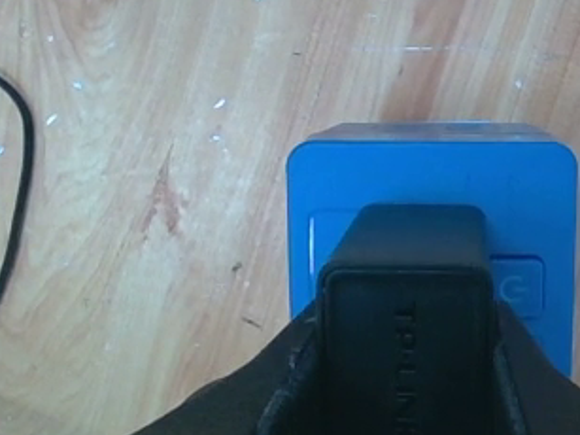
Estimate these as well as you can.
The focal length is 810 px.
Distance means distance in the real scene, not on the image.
[INFO] est. distance the spot at pixel x=153, y=34 to the spot at pixel x=429, y=388: 0.18 m
[INFO] est. distance the spot at pixel x=324, y=50 to the spot at pixel x=244, y=343: 0.10 m
[INFO] est. distance the spot at pixel x=133, y=108 to the spot at pixel x=418, y=23: 0.09 m
[INFO] farther one between the spot at pixel x=324, y=50 and the spot at pixel x=461, y=411: the spot at pixel x=324, y=50
[INFO] additional distance the spot at pixel x=244, y=343 beyond the spot at pixel x=429, y=388: 0.15 m
[INFO] depth of the spot at pixel x=133, y=108: 0.27 m
[INFO] the spot at pixel x=418, y=23 camera distance: 0.24 m
